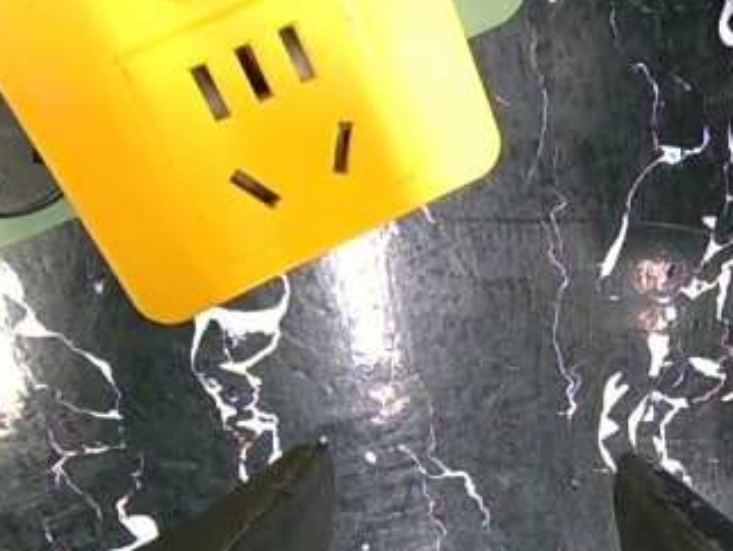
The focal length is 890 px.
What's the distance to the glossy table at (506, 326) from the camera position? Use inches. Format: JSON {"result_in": 9.8}
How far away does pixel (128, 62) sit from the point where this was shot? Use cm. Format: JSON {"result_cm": 12.0}
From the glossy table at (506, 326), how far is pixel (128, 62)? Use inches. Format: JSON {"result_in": 6.0}
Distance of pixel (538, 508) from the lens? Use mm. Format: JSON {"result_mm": 271}
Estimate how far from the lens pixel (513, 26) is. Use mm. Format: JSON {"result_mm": 224}
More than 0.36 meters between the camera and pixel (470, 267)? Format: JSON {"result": false}
